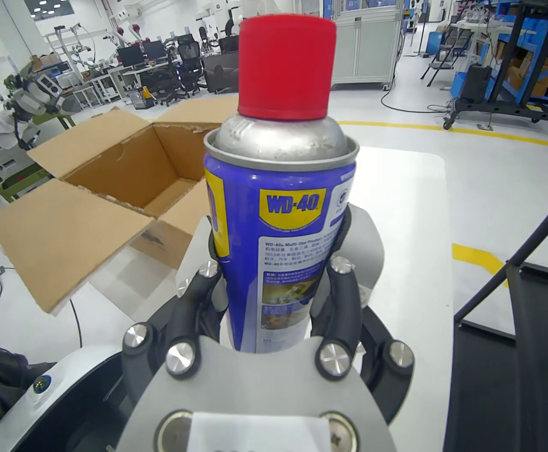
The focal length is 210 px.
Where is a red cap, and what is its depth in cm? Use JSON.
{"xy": [287, 68], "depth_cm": 6.0}
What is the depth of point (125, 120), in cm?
47.2
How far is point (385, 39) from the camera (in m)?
2.417
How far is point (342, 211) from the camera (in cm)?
8.3
